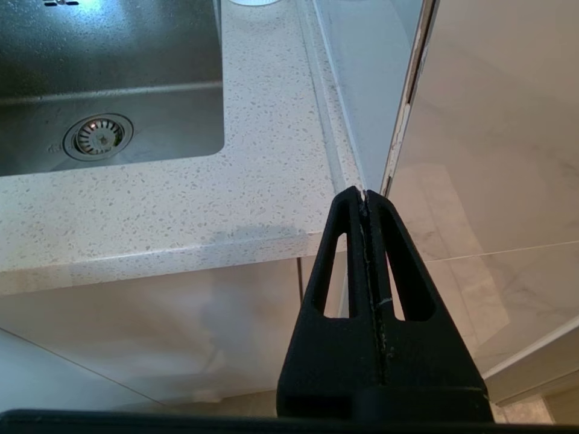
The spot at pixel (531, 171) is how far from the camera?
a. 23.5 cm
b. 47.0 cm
a
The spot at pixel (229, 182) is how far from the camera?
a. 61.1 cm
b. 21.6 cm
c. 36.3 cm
c
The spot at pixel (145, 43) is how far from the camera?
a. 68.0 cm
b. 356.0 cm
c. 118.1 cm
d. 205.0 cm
a
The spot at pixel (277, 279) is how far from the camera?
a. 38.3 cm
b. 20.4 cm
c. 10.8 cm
a
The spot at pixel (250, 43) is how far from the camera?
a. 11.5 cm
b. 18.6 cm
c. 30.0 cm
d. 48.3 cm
d
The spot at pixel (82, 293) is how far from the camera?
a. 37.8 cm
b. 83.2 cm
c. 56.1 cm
a
